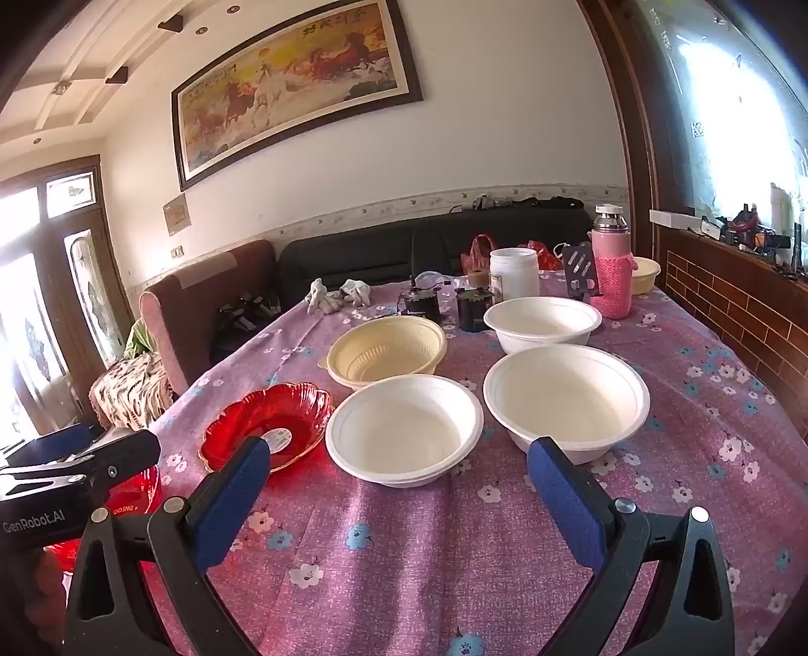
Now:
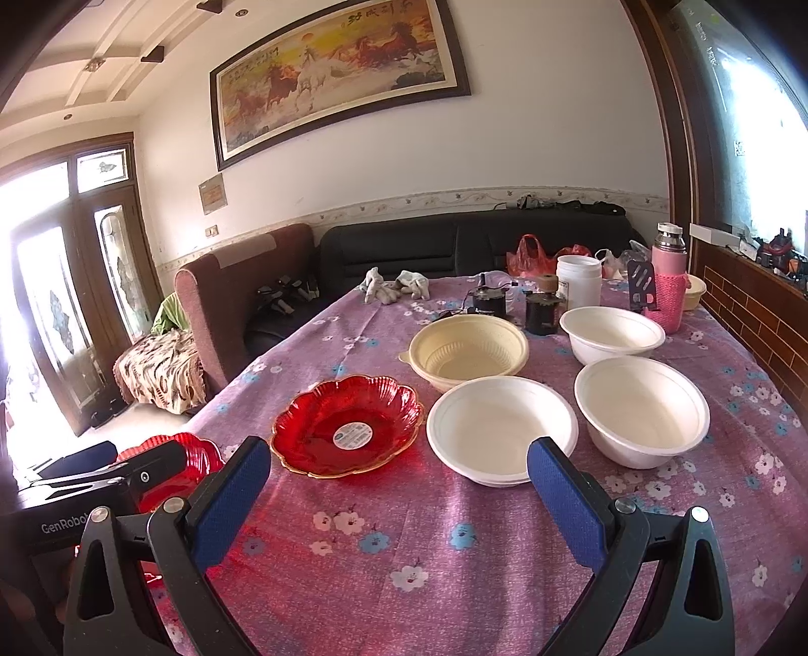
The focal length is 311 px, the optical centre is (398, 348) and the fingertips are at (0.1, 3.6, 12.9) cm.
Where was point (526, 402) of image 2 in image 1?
[436, 399]
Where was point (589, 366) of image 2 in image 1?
[508, 357]
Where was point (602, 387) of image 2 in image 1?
[524, 379]
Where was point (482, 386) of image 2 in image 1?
[389, 387]
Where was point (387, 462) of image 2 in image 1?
[290, 465]
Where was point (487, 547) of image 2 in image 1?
[383, 548]
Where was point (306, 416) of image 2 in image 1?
[235, 424]
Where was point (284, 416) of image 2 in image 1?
[214, 425]
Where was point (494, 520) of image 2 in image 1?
[394, 521]
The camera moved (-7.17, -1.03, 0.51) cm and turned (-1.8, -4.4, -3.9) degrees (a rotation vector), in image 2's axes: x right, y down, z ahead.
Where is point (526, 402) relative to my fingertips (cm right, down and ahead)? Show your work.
Same point in image 1: (436, 399)
Lens distortion: too large to triangulate
Estimated depth ≈ 28.7 cm
Right of the camera ≈ 12.7 cm
Down from the camera ≈ 5.4 cm
Offset = (right, down, depth) - fingertips = (12.7, 5.4, 28.7) - (0.1, 3.6, 12.9) = (12.6, 1.8, 15.8) cm
Between the fingers? no
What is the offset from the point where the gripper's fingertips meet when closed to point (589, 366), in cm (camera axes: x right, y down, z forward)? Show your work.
Same point in image 1: (508, 357)
Lens distortion: too large to triangulate
Estimated depth ≈ 27.9 cm
Right of the camera ≈ 19.8 cm
Down from the camera ≈ 1.8 cm
Offset = (right, down, depth) - fingertips = (19.8, 1.8, 27.9) - (0.1, 3.6, 12.9) = (19.7, -1.8, 15.0) cm
Between the fingers? no
